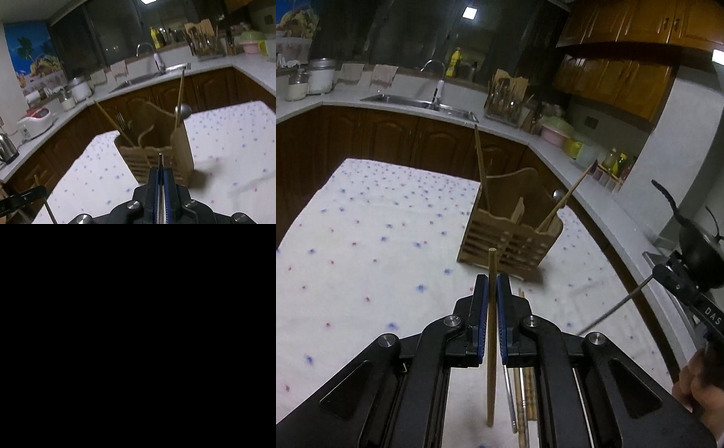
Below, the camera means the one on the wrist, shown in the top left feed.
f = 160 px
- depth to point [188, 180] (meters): 0.321
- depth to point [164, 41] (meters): 1.745
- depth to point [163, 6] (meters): 1.678
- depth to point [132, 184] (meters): 0.396
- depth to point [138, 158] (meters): 0.344
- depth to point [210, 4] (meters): 1.476
